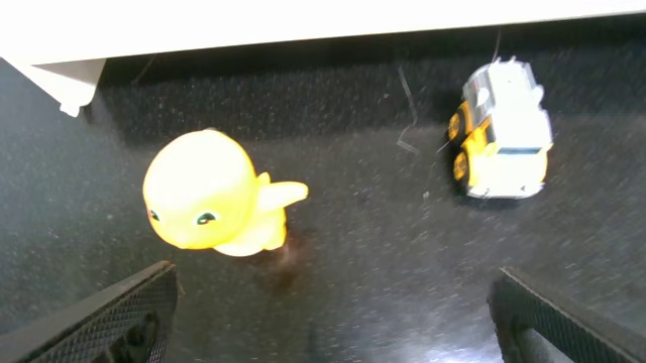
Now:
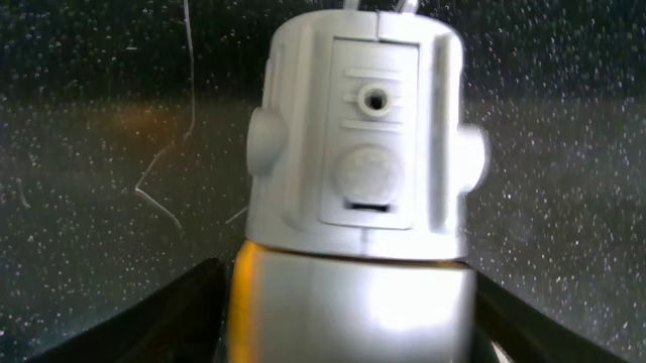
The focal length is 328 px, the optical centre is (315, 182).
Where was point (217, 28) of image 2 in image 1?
[417, 86]
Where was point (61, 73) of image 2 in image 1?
[358, 105]
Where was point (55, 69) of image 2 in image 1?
[356, 104]
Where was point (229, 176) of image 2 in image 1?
[435, 136]
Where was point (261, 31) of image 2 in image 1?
[435, 85]
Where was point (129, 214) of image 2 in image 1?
[397, 151]
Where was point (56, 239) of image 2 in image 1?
[370, 161]
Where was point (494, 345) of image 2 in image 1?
on the gripper
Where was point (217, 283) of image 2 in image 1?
on the gripper
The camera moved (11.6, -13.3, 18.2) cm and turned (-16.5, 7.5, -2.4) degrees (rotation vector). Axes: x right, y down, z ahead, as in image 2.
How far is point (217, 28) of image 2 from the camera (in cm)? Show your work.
Match in image 1: (417, 86)
Lens distortion: small
Without the rotation = (417, 86) rotated by (16.5, -7.5, 2.4) degrees = (388, -20)
Shift in x = 388 − 217 = 171 px
Pixels from centre = 388 − 315 = 73 px
Depth = (focal length × move right − pixels from centre × move ahead) ÷ shift = (328 × 11.6 − 73 × 18.2) ÷ 171 = (3804.8 − 1328.6) ÷ 171 = 2476.2 ÷ 171 = 14.5 cm
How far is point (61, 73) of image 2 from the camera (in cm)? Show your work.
Match in image 1: (358, 105)
Lens distortion: small
Without the rotation = (358, 105) rotated by (16.5, -7.5, 2.4) degrees = (323, -3)
Shift in x = 323 − 61 = 262 px
Pixels from centre = 323 − 315 = 8 px
Depth = (focal length × move right − pixels from centre × move ahead) ÷ shift = (328 × 11.6 − 8 × 18.2) ÷ 262 = (3804.8 − 145.6) ÷ 262 = 3659.2 ÷ 262 = 14.0 cm
